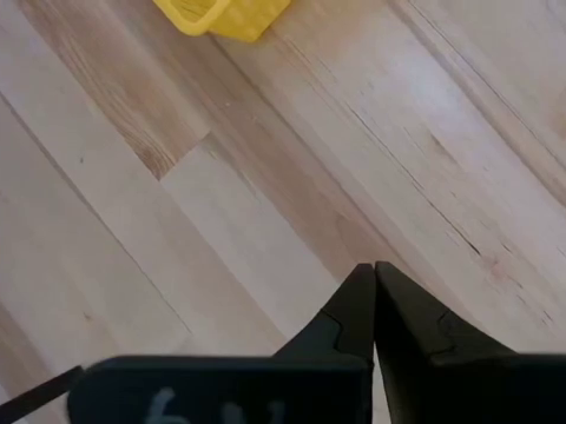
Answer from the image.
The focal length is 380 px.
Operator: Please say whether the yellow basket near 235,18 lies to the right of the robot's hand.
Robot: No.
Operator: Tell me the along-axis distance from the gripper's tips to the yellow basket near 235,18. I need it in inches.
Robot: About 3.4 in.
